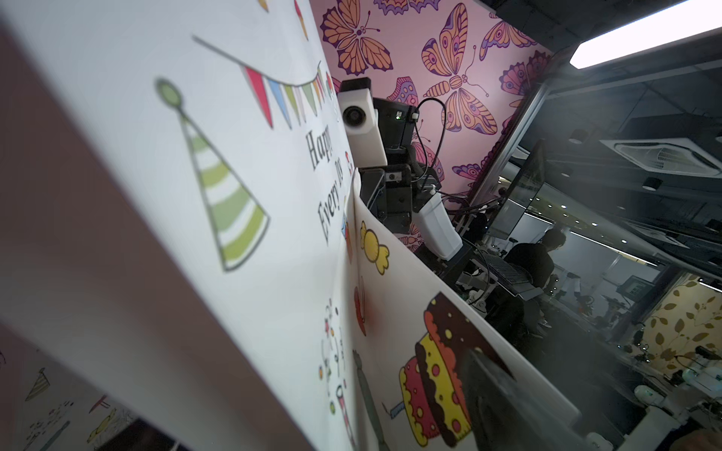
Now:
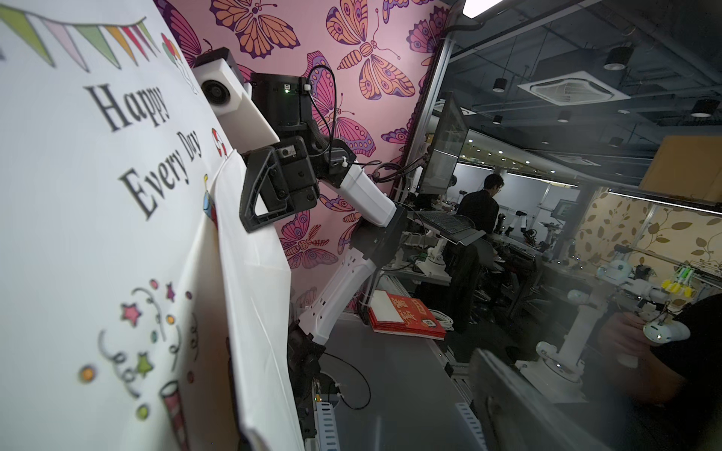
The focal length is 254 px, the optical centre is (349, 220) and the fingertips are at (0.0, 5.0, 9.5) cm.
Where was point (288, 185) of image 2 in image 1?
[387, 207]
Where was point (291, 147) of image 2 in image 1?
[399, 173]
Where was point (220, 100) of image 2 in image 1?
[355, 123]
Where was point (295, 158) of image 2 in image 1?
[399, 183]
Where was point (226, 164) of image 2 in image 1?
[353, 183]
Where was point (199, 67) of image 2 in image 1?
[342, 93]
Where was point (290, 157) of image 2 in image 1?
[395, 182]
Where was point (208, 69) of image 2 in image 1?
[353, 97]
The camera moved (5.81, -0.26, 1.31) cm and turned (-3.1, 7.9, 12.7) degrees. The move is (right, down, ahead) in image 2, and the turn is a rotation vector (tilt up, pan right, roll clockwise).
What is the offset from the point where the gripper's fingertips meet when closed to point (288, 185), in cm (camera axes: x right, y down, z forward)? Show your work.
Same point in image 1: (387, 207)
Lens distortion: small
Without the rotation = (387, 207) rotated by (3.1, -7.9, -12.7) degrees = (347, 189)
Shift in x = 347 − 288 = 59 px
Pixels from centre = 347 − 349 = -2 px
Depth = (focal length × move right − pixels from centre × move ahead) / shift = (254 × 5.81 − (-2) × 1.31) / 59 = (1475.74 − (-2.62)) / 59 = 1478.36 / 59 = 25.1 cm
Right of the camera ≈ -6.0 cm
Down from the camera ≈ -3.3 cm
From the fingertips = (right, down, depth) − fingertips = (-6.0, -3.3, 25.1) − (0.0, 5.0, 9.5) = (-6.0, -8.3, 15.6) cm
Is that point where the fingertips would close? no
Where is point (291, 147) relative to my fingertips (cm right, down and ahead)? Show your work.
Same point in image 1: (399, 173)
Lens distortion: small
Without the rotation = (399, 173) rotated by (3.1, -7.9, -12.7) degrees = (351, 153)
Shift in x = 351 − 291 = 60 px
Pixels from centre = 351 − 349 = 2 px
Depth = (focal length × move right − pixels from centre × move ahead) / shift = (254 × 5.81 − 2 × 1.31) / 60 = (1475.74 − 2.62) / 60 = 1473.12 / 60 = 24.6 cm
Right of the camera ≈ -5.6 cm
Down from the camera ≈ -6.7 cm
From the fingertips = (right, down, depth) − fingertips = (-5.6, -6.7, 24.6) − (0.0, 5.0, 9.5) = (-5.6, -11.7, 15.1) cm
Is that point where the fingertips would close? no
